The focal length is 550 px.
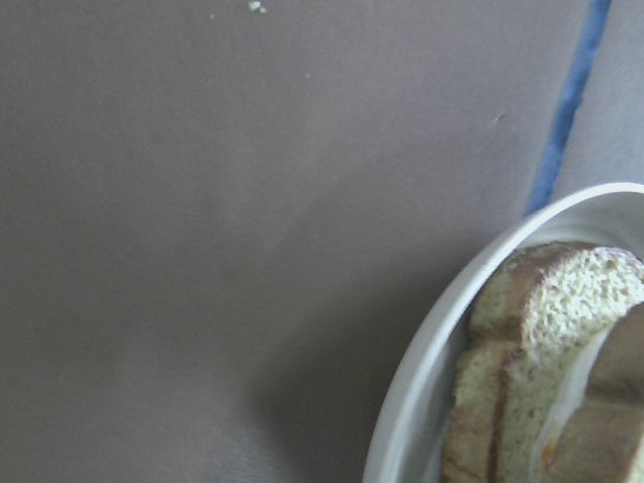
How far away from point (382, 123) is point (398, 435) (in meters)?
0.101

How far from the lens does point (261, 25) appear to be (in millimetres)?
170

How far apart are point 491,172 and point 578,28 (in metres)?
0.066

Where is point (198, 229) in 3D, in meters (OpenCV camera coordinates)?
(-0.038, -0.004, 0.169)

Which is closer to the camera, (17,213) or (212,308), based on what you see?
(17,213)

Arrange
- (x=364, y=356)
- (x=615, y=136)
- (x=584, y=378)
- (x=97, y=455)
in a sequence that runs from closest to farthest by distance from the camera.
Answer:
(x=584, y=378) < (x=97, y=455) < (x=364, y=356) < (x=615, y=136)

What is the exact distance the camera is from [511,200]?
210 mm

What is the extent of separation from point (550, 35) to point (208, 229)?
146mm

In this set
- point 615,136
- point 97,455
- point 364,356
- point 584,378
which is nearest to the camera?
point 584,378

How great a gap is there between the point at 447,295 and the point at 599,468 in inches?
2.32

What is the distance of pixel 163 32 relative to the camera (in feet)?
0.525

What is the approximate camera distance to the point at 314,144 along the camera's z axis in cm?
18.0

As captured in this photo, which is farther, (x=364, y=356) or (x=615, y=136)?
(x=615, y=136)

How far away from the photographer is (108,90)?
0.514 ft

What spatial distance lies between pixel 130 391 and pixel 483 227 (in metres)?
0.136

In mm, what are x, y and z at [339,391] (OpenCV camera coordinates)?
(6, 53, 192)

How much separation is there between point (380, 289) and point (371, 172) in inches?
1.61

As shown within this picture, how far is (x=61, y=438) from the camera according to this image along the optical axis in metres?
0.161

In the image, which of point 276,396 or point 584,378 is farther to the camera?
point 276,396

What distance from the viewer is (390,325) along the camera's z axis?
19.6 centimetres

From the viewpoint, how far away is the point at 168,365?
0.559ft

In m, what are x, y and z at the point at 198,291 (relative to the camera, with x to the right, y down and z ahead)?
(-0.039, 0.016, 0.171)

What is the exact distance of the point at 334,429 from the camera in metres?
0.193
